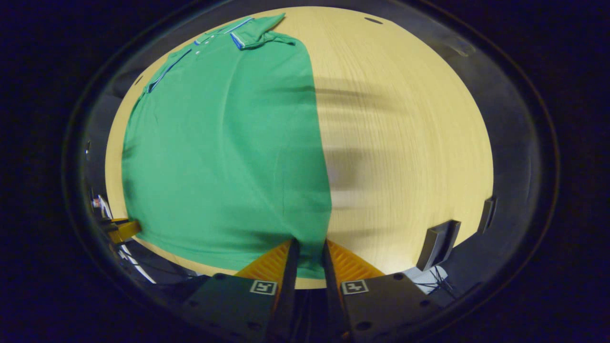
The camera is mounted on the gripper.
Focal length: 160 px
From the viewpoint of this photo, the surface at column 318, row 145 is 0.131 m away.
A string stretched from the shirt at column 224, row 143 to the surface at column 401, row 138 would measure 0.178 m.
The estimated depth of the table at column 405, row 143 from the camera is 0.130 m.
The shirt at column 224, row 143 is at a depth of 0.132 m.
